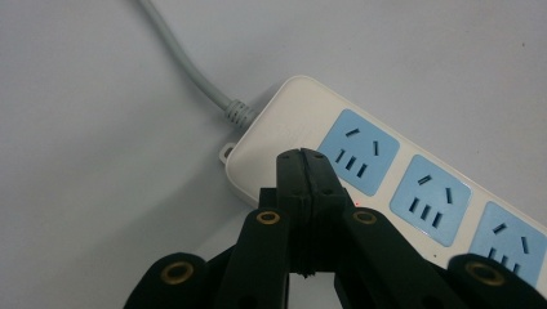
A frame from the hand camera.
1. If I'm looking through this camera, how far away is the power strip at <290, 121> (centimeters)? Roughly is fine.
Looks like 14 centimeters.
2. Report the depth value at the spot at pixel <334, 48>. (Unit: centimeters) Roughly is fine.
19 centimeters from the camera.
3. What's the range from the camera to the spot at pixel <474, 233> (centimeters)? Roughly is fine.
It's roughly 13 centimeters from the lens.
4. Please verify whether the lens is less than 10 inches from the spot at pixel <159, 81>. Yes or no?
Yes.
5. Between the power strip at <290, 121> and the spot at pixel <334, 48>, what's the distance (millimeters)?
About 82 millimeters.
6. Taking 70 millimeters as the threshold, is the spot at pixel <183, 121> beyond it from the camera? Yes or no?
Yes.
